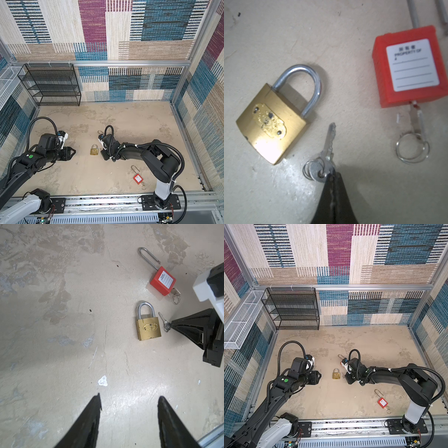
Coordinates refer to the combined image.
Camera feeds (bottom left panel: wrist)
State the distance between the gripper fingertips and the small silver key at x=166, y=323.
Answer: 0.218m
